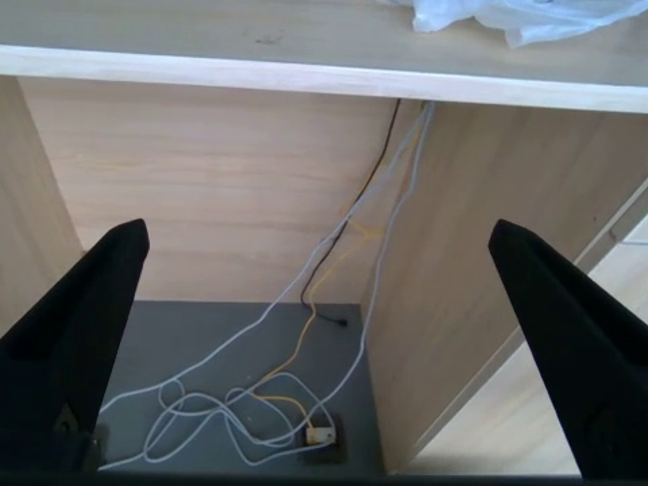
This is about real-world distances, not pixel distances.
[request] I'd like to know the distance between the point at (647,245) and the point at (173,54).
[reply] 42.8 cm.
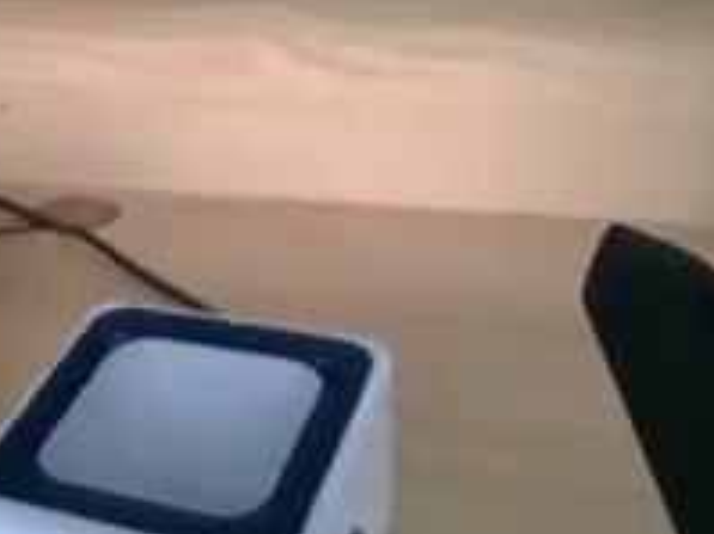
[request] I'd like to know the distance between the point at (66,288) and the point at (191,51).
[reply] 14.5 cm.
